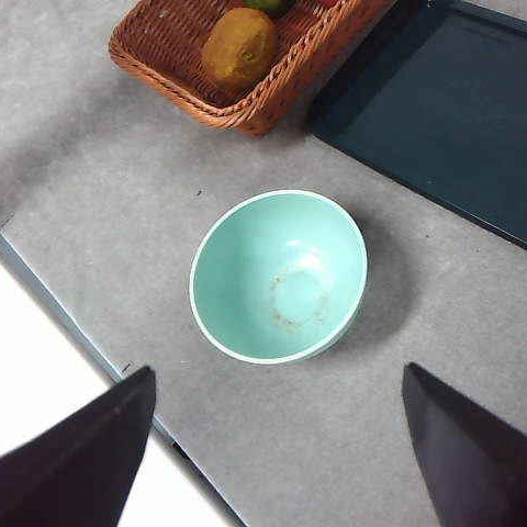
[INFO] tool tip to the bowl @ [280, 276] along axis: 24.2 centimeters.
